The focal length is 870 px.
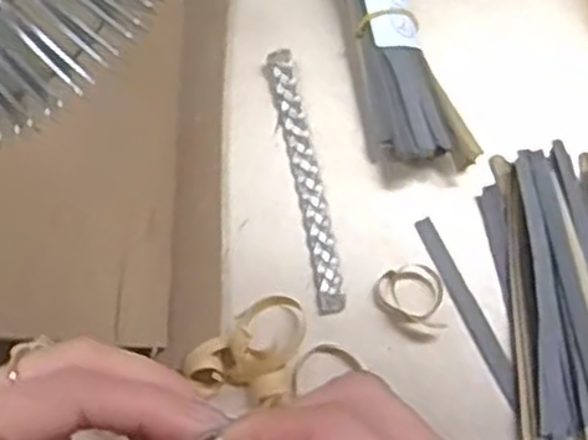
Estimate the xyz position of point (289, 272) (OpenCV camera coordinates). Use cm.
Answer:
(-0.3, 2.6, 43.6)

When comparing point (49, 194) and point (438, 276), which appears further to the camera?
point (438, 276)

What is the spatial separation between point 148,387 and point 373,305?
219 mm

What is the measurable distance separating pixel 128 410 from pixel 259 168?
0.236m

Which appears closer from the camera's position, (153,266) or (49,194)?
(49,194)

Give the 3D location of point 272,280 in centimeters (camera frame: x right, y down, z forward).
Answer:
(-1.1, 3.0, 43.6)

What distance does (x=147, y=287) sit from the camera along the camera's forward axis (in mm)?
390

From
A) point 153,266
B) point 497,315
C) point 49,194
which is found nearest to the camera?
point 49,194

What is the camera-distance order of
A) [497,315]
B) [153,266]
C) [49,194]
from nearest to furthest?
[49,194] < [153,266] < [497,315]

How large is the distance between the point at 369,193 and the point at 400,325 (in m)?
0.069

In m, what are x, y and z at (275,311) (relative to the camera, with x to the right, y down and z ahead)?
(-0.009, 0.045, 0.431)

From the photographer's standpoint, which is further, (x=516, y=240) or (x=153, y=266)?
(x=516, y=240)

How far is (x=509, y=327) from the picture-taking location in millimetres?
432

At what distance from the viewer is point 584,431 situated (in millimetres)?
419

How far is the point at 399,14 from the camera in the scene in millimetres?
439

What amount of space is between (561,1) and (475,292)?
0.169 meters

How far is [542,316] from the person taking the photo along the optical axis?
423 mm

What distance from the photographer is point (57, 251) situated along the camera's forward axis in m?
0.345

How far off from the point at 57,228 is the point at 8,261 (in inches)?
0.90

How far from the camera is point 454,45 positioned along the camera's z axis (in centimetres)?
46.7

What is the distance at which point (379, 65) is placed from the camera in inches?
17.07

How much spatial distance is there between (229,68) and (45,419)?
0.271 meters

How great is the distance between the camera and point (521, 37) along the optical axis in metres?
0.471
